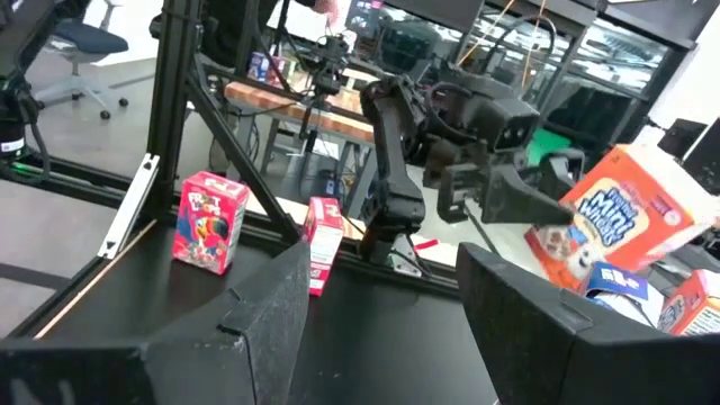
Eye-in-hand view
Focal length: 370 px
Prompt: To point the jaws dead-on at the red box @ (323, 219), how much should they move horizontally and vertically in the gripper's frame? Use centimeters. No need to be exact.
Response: left by 6, down by 14

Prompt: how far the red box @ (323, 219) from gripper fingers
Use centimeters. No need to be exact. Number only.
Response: 38

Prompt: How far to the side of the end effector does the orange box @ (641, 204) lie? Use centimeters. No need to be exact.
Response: right by 20

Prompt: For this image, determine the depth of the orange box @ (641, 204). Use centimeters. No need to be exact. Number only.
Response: 27

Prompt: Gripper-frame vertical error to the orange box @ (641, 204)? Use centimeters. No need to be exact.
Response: down by 4

